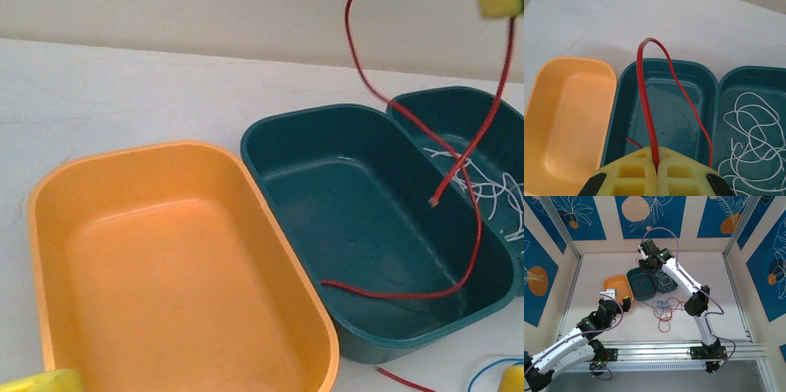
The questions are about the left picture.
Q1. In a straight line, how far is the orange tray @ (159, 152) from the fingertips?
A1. 290 mm

